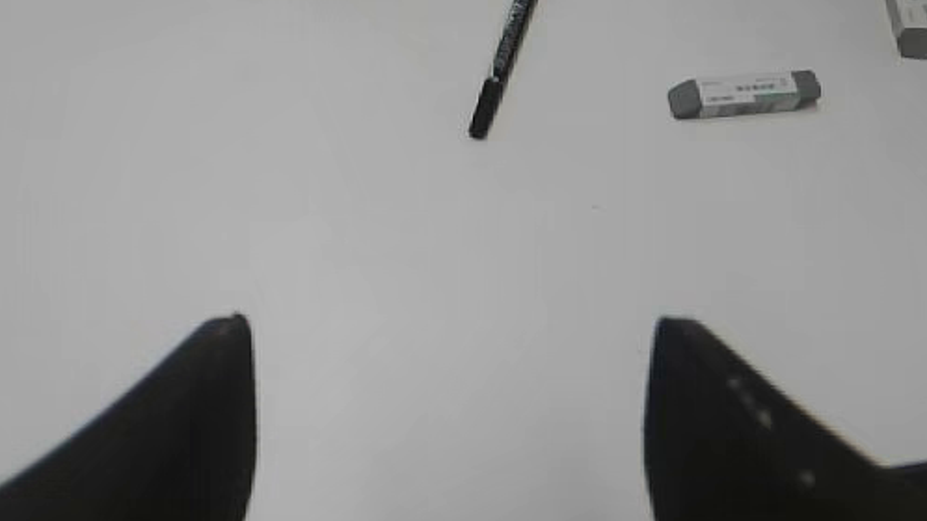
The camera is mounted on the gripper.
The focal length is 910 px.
Suppose I mirror this picture across its horizontal axis. Would the eraser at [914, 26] then appear on the right or left?
[A] left [B] right
-> B
Want the eraser closer to the image centre? Push it from which side, right or left?
[A] left [B] right
-> B
